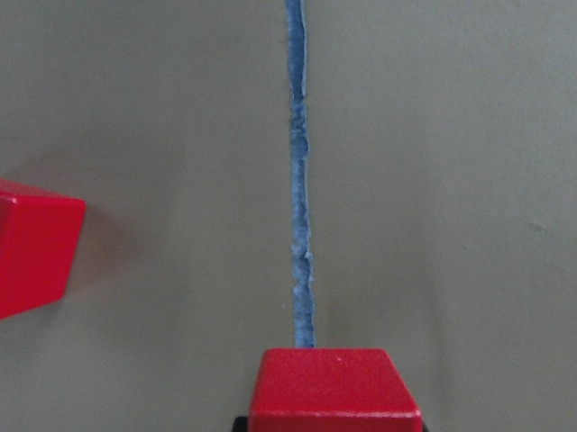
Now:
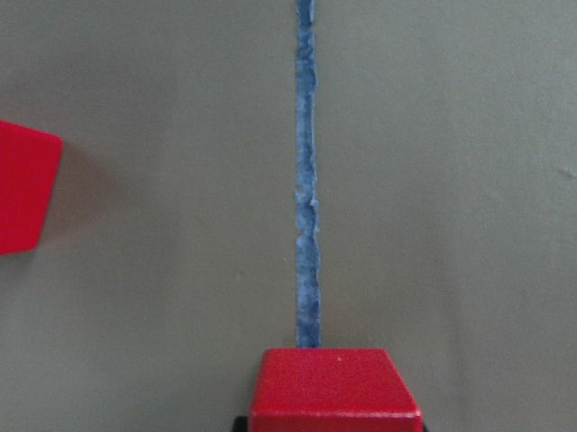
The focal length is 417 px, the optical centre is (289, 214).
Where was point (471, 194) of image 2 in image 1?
[449, 246]
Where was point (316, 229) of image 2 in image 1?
[311, 278]
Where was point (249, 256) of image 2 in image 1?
[251, 303]
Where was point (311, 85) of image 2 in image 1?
[304, 151]
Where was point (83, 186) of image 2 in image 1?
[104, 243]
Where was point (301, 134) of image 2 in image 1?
[296, 194]
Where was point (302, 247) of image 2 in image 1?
[298, 295]
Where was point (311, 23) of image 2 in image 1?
[303, 97]
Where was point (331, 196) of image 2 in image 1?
[323, 249]
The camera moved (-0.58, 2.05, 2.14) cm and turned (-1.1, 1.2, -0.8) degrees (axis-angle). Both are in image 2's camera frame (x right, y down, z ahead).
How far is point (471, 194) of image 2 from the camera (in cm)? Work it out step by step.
Same point in image 1: (449, 246)
Lens distortion: small
Without the rotation = (449, 246) rotated by (1.1, -1.2, 0.8) degrees = (438, 240)
Shift in y = 240 - 194 = 46 px
Pixels from centre = 240 - 214 = 26 px
Depth = (focal length * move down - pixels from centre * move ahead) / shift = (417 * 2.05 - 26 * 2.14) / 46 = (854.85 - 55.64) / 46 = 799.21 / 46 = 17.4 cm
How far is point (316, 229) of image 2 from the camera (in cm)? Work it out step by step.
Same point in image 1: (311, 278)
Lens distortion: small
Without the rotation = (311, 278) rotated by (1.1, -1.2, 0.8) degrees = (301, 270)
Shift in y = 270 - 229 = 41 px
Pixels from centre = 270 - 214 = 56 px
Depth = (focal length * move down - pixels from centre * move ahead) / shift = (417 * 2.05 - 56 * 2.14) / 41 = (854.85 - 119.84) / 41 = 735.01 / 41 = 17.9 cm
